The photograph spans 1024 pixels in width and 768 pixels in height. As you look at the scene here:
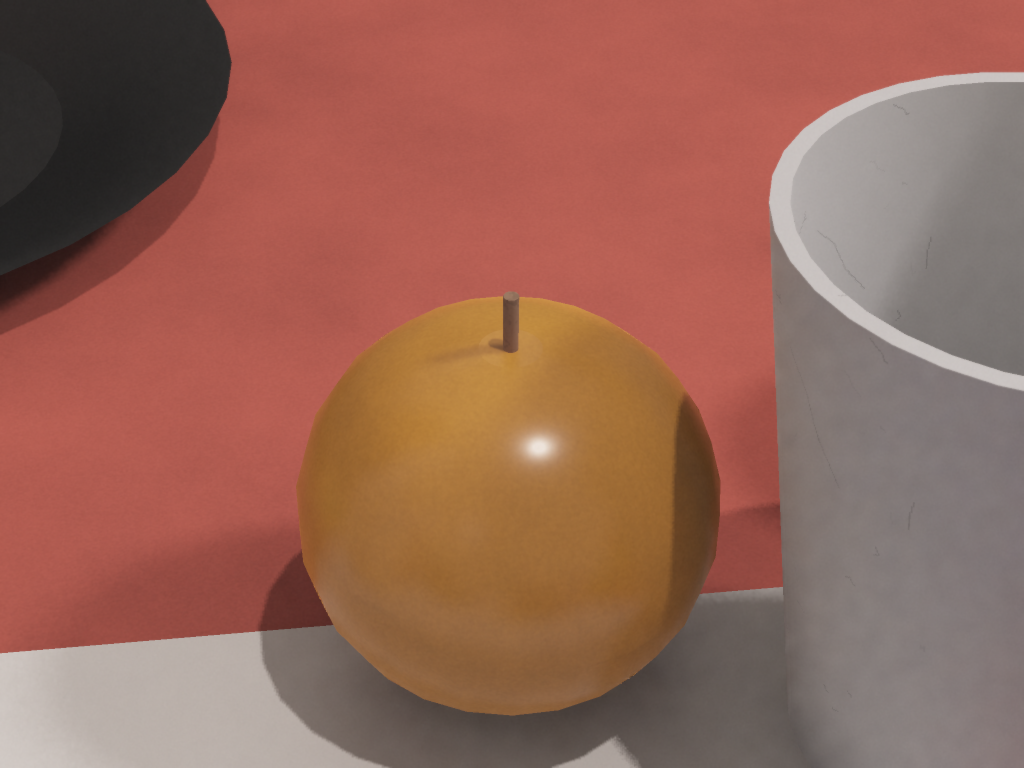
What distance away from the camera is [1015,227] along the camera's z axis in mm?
314

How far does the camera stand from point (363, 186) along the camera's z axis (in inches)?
18.46

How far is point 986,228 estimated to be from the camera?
1.030ft

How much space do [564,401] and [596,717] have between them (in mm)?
65

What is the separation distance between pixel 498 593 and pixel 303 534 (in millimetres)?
40

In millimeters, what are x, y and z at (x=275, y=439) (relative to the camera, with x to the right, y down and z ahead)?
(-48, 11, 393)

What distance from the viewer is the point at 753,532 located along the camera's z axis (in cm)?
37.3

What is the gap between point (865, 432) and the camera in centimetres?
26.1

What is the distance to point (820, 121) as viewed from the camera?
0.954 ft

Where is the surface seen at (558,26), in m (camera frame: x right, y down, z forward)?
(0.013, -0.099, 0.535)

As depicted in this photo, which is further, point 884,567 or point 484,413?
point 484,413

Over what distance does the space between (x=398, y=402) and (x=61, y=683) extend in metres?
0.09

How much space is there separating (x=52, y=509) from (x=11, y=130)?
0.14m

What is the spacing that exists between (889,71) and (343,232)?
0.530 feet

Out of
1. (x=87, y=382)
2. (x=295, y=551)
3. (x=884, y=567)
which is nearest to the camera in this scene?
(x=884, y=567)

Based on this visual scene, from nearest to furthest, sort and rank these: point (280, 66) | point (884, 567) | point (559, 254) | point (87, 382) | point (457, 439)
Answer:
1. point (884, 567)
2. point (457, 439)
3. point (87, 382)
4. point (559, 254)
5. point (280, 66)

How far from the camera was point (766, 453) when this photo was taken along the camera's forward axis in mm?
391

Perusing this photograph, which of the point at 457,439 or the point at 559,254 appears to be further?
the point at 559,254

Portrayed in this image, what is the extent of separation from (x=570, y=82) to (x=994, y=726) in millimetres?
265

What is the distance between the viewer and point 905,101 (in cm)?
29.8

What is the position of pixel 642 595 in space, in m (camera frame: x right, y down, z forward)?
(0.020, 0.033, 0.301)

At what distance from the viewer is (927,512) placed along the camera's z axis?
262mm

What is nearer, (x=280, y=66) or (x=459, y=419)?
(x=459, y=419)
